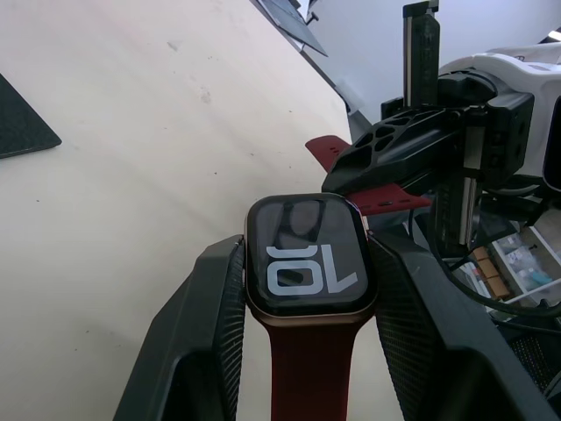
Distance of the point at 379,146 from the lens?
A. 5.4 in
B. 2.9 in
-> A
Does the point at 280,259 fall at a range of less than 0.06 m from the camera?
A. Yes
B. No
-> B
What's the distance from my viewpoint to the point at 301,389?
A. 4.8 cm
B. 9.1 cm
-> B
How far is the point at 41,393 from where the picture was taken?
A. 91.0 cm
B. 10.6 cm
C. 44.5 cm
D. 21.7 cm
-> B
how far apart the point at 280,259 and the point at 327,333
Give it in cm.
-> 2.3 cm
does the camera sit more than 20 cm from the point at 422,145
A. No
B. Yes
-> A
